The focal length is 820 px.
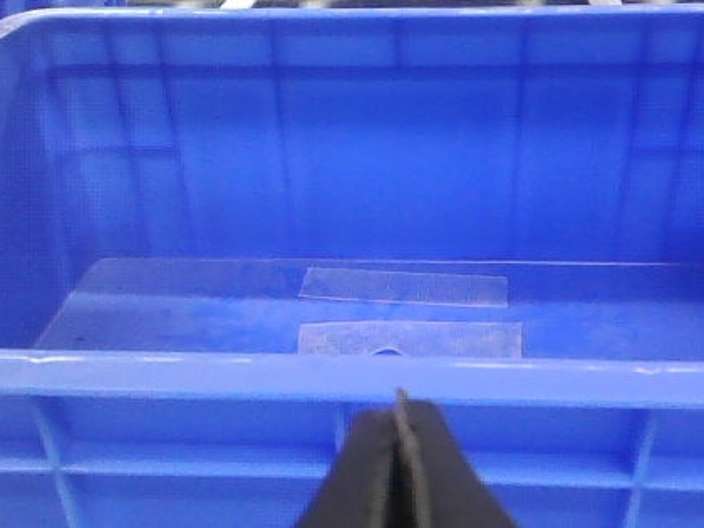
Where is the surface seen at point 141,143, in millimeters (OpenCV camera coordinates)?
(-127, -73, 502)

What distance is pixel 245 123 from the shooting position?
489 millimetres

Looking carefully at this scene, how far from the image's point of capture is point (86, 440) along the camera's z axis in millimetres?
200

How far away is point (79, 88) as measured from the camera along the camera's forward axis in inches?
19.17

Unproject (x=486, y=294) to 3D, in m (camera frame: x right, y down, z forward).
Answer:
(0.082, 0.018, 0.498)

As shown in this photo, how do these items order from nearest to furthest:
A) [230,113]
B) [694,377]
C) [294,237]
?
[694,377], [230,113], [294,237]

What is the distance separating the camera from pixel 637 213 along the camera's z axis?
19.66 inches

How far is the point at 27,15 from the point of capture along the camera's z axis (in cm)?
46.6

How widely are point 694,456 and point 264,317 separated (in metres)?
0.326

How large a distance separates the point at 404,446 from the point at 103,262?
0.472 meters

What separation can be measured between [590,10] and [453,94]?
0.284 feet

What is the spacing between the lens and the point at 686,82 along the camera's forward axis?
0.456 m

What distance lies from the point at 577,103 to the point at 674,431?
314 mm

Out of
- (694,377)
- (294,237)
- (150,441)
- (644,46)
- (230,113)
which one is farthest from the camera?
(294,237)

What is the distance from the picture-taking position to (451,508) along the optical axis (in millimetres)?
85

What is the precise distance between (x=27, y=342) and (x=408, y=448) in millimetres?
408

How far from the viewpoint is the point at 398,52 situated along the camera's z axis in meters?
0.459

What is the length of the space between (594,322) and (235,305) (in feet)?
0.692

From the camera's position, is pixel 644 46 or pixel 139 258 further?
pixel 139 258

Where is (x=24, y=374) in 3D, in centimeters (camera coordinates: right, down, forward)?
(-7.3, 2.5, 18.9)

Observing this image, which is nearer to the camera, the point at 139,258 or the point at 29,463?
the point at 29,463

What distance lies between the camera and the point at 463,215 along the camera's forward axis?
0.508 meters
